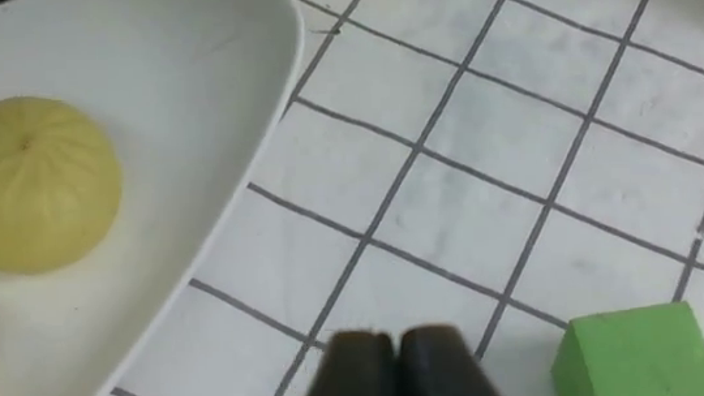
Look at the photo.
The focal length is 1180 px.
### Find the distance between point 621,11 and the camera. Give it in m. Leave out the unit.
0.443

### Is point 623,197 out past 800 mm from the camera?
No

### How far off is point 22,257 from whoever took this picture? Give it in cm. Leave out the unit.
34.6

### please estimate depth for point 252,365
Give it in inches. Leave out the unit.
14.1

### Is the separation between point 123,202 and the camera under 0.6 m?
Yes

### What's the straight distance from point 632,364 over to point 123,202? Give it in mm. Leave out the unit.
165

